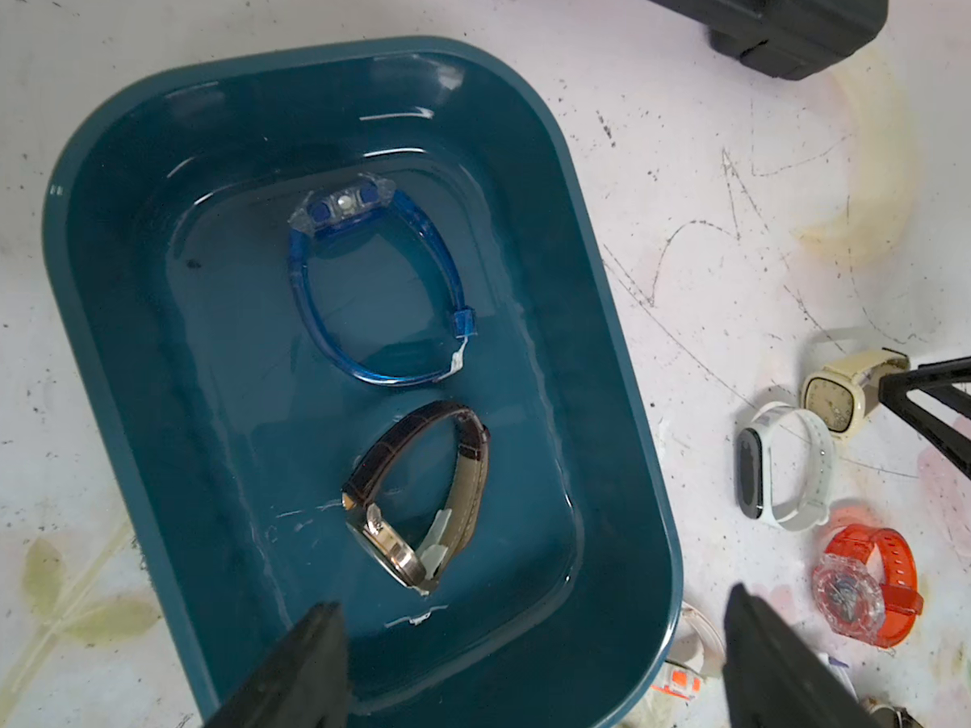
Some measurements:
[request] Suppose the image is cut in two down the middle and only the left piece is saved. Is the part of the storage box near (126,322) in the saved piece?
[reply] yes
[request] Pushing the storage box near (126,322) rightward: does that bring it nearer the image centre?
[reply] yes
